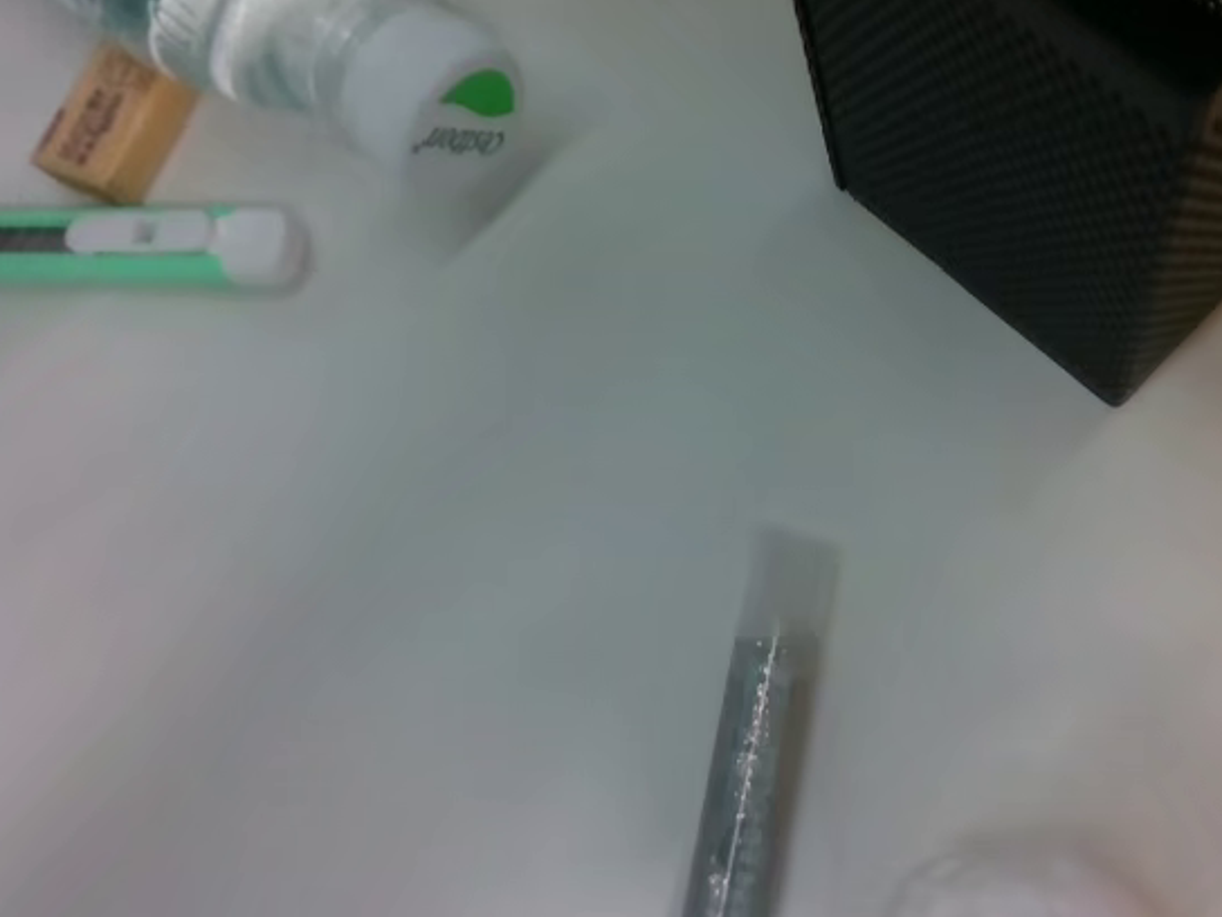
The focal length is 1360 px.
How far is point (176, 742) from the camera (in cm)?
25.4
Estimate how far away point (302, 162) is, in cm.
29.4
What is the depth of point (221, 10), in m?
0.251
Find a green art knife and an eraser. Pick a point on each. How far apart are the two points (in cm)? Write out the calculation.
Green art knife: pixel (151, 243), depth ~ 28.6 cm
Eraser: pixel (97, 117), depth ~ 29.8 cm
Difference across the image ~ 3.3 cm
Depth difference = 29.8 - 28.6 = 1.2 cm
Total distance = sqrt(difference across the image**2 + depth difference**2) = sqrt(3.3**2 + 1.2**2) = 3.5 cm
